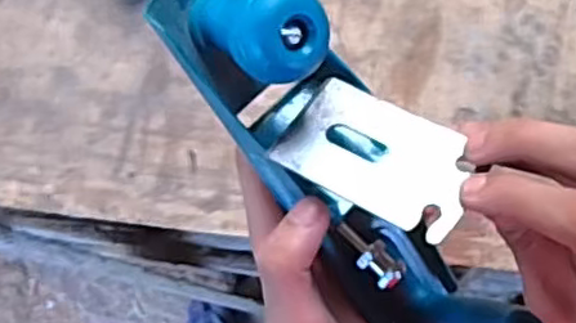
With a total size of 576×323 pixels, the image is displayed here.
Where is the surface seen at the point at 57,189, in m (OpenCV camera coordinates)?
(-0.183, 0.023, 0.650)

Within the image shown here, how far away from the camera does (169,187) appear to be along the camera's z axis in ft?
2.135

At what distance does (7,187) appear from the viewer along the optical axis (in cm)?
65.5

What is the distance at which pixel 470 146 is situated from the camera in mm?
282

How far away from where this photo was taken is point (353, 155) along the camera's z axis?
0.302 m

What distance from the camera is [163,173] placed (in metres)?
0.654

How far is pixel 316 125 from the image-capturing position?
313 mm

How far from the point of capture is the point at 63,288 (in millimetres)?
1612

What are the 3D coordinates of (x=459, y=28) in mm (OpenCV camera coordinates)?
(143, -110, 648)

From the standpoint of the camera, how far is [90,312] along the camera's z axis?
159.3 cm

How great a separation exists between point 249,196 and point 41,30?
1.316 feet

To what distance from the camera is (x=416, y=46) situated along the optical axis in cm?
64.7

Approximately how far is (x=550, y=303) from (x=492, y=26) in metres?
0.395

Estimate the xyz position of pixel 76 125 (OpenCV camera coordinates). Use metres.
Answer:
(-0.170, -0.029, 0.662)
